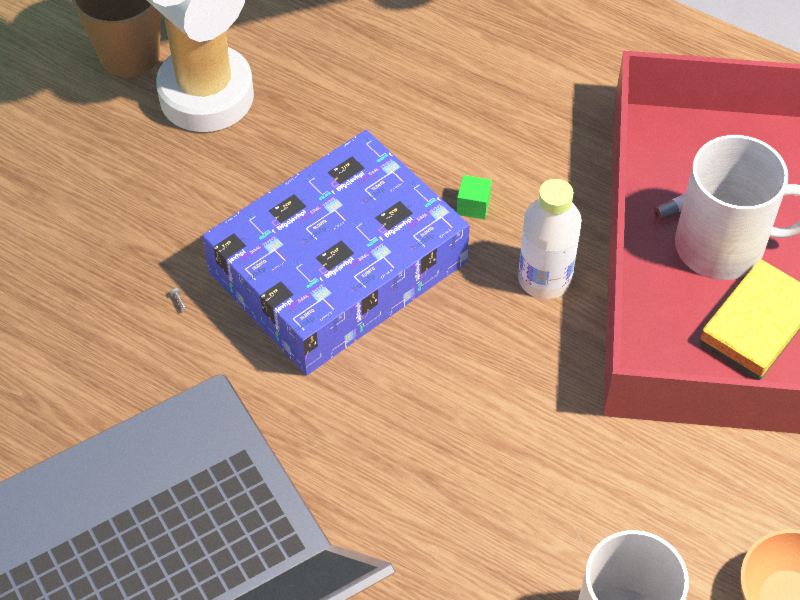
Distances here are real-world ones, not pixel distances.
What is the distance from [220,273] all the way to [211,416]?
0.149m

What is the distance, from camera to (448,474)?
136.4cm

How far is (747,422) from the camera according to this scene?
137.9cm

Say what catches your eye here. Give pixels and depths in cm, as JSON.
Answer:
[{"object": "cube", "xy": [474, 197], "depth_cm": 149.9}, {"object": "bottle", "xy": [549, 241], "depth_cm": 139.1}]

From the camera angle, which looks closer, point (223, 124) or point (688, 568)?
point (688, 568)

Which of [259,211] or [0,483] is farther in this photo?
[259,211]

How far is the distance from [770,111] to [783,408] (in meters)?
0.375

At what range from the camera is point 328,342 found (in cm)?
140.5

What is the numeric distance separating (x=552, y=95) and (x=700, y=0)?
139.3 centimetres

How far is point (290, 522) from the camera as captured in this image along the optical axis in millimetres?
1325

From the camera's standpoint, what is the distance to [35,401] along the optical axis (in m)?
1.406

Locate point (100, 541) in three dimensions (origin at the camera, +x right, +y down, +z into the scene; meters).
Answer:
(-0.256, 0.207, 1.315)

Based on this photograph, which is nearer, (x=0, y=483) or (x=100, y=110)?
(x=0, y=483)

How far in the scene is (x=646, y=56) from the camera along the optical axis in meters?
1.539

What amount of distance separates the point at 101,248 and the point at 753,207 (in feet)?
2.041

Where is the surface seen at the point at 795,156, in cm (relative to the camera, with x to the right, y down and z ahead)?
(40.1, -14.6, 156.0)

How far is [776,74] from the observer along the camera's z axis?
1.540 m

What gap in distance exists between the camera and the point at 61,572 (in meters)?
1.300
